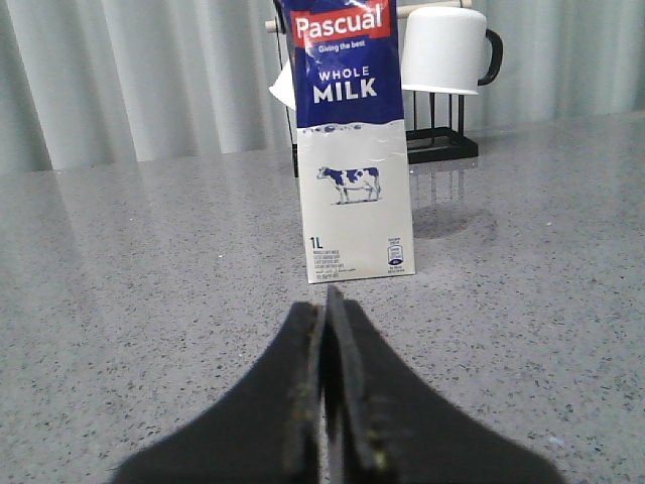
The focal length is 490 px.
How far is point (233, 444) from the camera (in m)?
0.061
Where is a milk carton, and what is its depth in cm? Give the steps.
Pixel: (344, 40)
Endpoints: (297, 141), (404, 132)
Apparent size = sqrt((404 - 297)**2 + (141 - 132)**2) = 107 px
True size ~ 6.5 cm
Depth = focal length * true size / apparent size = 490 * 6.5 / 107 = 29.8 cm
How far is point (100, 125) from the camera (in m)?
0.782
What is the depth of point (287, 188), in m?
0.566
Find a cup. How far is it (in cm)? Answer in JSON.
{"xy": [444, 35], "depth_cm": 52.4}
